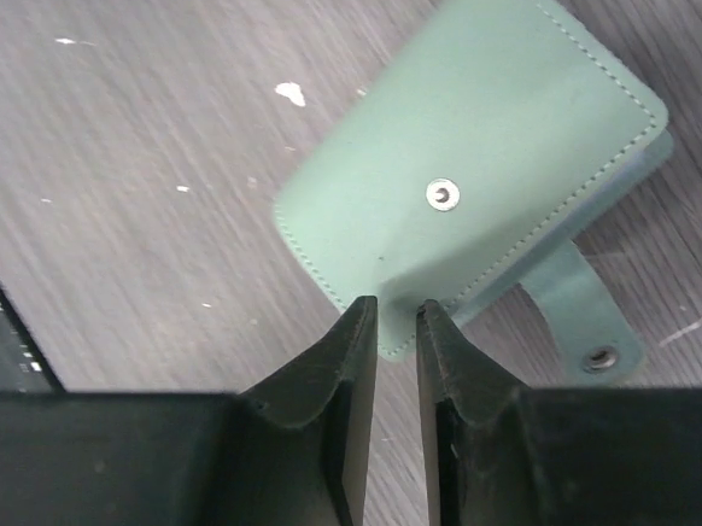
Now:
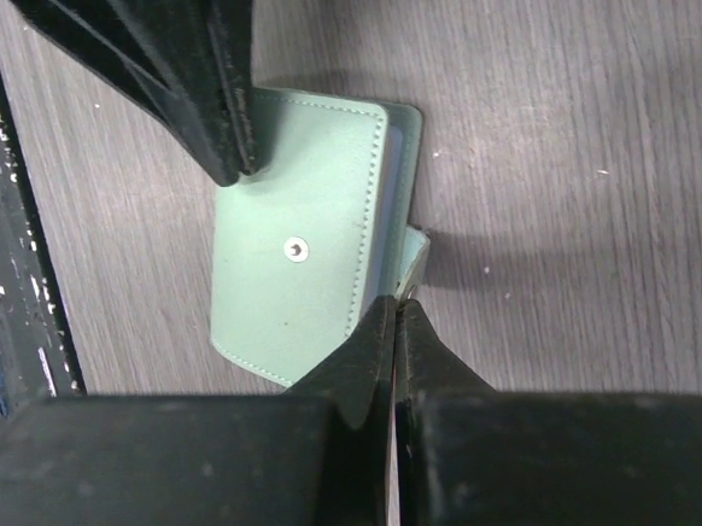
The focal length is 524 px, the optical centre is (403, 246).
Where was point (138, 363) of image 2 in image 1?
hidden
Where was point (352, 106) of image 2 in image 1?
moved
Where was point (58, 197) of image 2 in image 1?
[42, 306]
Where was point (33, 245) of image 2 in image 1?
[35, 366]
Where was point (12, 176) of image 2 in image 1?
out of view
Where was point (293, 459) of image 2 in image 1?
on the gripper
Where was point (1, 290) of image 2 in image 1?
hidden
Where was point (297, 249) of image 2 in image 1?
moved
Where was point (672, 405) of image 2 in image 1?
on the gripper
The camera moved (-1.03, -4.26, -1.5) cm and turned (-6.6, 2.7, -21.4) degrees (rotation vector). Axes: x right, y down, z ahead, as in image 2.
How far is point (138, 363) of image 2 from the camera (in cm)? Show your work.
Same point in image 1: hidden, so can't triangulate
Depth by eye: about 26.1 cm
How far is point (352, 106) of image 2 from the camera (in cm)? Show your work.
Same point in image 1: it moved, so can't triangulate
Depth by eye: about 16.7 cm
